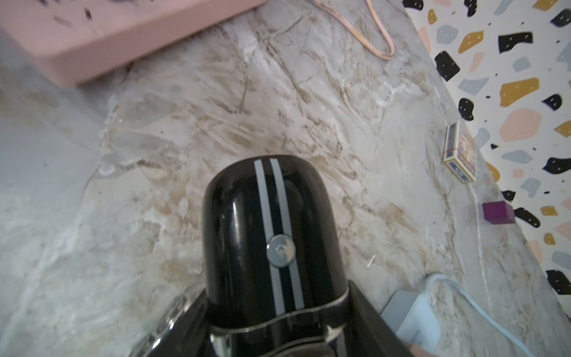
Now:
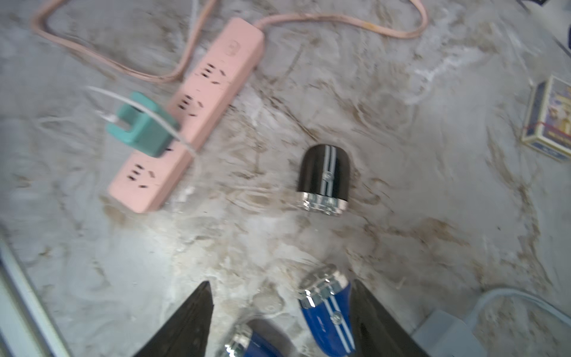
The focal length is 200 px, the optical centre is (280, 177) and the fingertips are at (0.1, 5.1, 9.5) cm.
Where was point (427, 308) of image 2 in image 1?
[390, 289]
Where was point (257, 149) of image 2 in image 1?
[245, 85]
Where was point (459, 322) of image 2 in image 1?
[421, 297]
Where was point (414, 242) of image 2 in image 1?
[381, 222]
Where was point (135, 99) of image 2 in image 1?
out of view
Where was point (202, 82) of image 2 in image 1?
out of view
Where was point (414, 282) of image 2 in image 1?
[380, 261]
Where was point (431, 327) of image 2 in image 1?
[396, 306]
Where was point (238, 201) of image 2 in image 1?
[213, 134]
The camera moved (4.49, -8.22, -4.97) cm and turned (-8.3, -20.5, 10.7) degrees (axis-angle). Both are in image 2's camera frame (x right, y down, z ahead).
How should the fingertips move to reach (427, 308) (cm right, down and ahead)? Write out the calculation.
Same point in image 1: (390, 289)
Lens distortion: small
Corrected for the turn = (390, 289) rotated by (8.3, 20.5, -10.7) degrees = (522, 249)
Parallax in x = 522 - 427 = 95 px
Pixels from centre = 522 - 280 = 242 px
Depth = (focal length × move right - pixels from centre × move ahead) / parallax = (200 × 4.49 - 242 × (-4.97)) / 95 = (898 - (-1202.74)) / 95 = 2100.74 / 95 = 22.1 cm
Right of the camera ≈ 16.2 cm
Down from the camera ≈ 13.6 cm
From the fingertips = (right, down, depth) - fingertips = (16.2, 13.6, 22.1) - (0.1, 5.1, 9.5) = (16.1, 8.5, 12.6) cm
Is that point where the fingertips would close? no
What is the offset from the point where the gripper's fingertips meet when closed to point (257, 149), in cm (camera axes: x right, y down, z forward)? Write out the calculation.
Same point in image 1: (245, 85)
Lens distortion: small
Corrected for the turn = (245, 85) rotated by (8.3, 20.5, -10.7) degrees = (297, 51)
Parallax in y = 51 - 149 = -98 px
Pixels from centre = 51 - 177 = -126 px
Depth = (focal length × move down - pixels from centre × move ahead) / parallax = (200 × (-8.22) - (-126) × (-4.97)) / (-98) = (-1644 - 626.22) / (-98) = -2270.22 / (-98) = 23.2 cm
Right of the camera ≈ -2.8 cm
Down from the camera ≈ -3.0 cm
From the fingertips = (right, down, depth) - fingertips = (-2.8, -3.0, 23.2) - (0.1, 5.1, 9.5) = (-2.9, -8.1, 13.7) cm
Is that point where the fingertips would close? no
